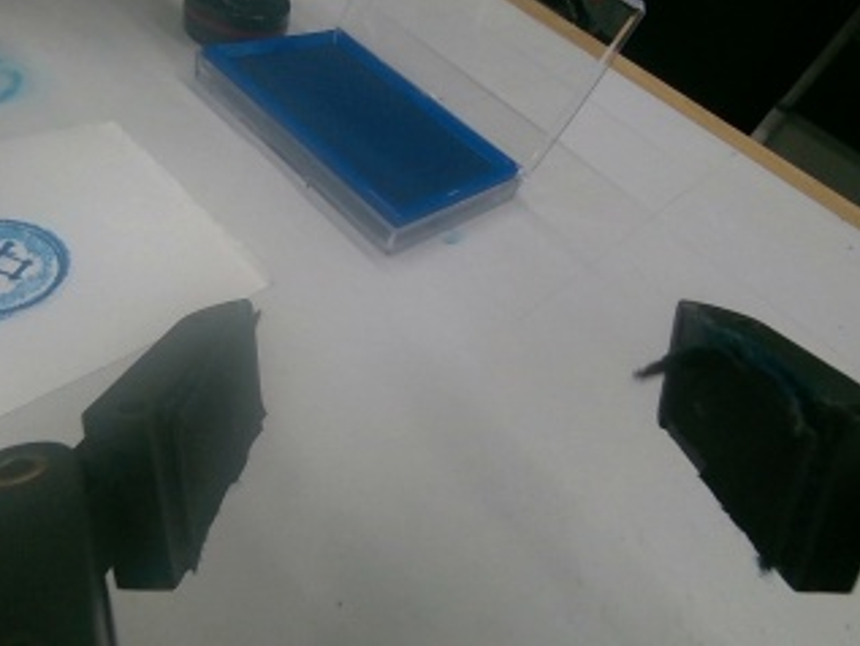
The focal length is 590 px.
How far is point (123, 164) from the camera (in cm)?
22.5
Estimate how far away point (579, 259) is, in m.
0.270
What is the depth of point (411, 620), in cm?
14.7
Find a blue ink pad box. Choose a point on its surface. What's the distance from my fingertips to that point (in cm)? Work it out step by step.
Where the fingertips would meet: pixel (460, 354), depth ≈ 11.2 cm
Blue ink pad box: pixel (389, 107), depth ≈ 28.0 cm
Ahead = object depth − fingertip depth = 28.0 − 11.2 = 16.8 cm
Right of the fingertips ≈ -2.1 cm
Down from the fingertips ≈ -10.8 cm
Straight-line distance = √(ahead² + right² + down²) = √(16.8² + (-2.1)² + (-10.8)²) = 20.1 cm
